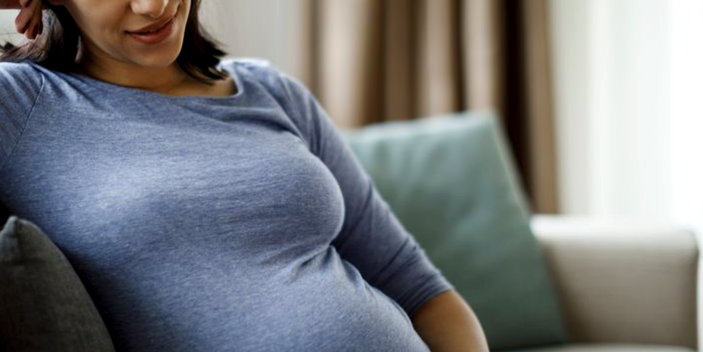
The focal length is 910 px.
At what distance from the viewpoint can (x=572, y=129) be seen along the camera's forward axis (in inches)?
115

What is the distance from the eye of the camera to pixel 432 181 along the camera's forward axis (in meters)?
1.94

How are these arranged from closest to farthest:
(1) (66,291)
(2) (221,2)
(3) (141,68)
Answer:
(1) (66,291)
(3) (141,68)
(2) (221,2)

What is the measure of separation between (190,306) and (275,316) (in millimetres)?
105

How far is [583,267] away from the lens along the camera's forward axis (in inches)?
76.9

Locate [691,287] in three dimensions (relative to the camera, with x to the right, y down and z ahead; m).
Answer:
(0.71, 0.23, 1.92)

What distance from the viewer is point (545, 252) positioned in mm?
1985

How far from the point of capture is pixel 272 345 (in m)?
1.11

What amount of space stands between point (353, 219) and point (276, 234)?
26cm

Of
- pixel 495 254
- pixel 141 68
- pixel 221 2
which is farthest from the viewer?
pixel 221 2

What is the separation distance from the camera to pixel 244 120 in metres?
1.30

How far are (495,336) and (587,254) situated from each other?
0.27 meters

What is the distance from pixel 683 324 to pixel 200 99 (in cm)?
118

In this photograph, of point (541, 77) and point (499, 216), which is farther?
point (541, 77)

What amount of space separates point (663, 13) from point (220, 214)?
198 cm

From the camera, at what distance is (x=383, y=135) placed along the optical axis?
2003 mm

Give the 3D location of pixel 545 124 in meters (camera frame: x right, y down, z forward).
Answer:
(0.60, -0.16, 2.83)

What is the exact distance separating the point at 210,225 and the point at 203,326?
12cm

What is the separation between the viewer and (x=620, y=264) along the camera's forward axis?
1932mm

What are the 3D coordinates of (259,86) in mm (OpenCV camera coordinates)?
(-142, -138, 1394)

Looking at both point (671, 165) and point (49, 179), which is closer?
point (49, 179)

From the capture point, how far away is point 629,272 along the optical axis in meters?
1.92
